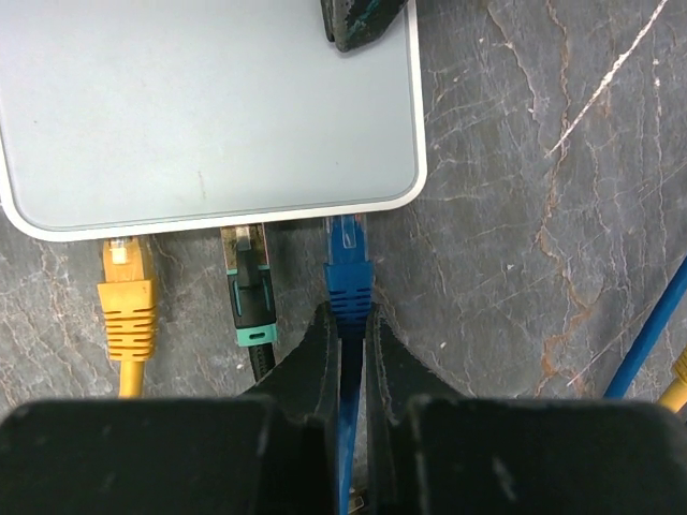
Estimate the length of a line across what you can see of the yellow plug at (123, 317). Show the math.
True span ~ 1.3 cm
Edge pixels: (106, 319), (156, 315)
Apparent span = sqrt((156 - 106)**2 + (319 - 315)**2) = 50 px
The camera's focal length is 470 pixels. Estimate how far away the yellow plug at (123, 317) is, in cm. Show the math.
Distance = focal length * true span / apparent span = 470 * 1.3 / 50 = 12.2 cm
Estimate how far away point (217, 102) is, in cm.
11.9
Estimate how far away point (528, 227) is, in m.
0.165
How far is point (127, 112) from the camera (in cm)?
11.6
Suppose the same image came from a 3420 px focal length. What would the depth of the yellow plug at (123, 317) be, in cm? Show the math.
Distance = focal length * true span / apparent span = 3420 * 1.3 / 50 = 88.9 cm
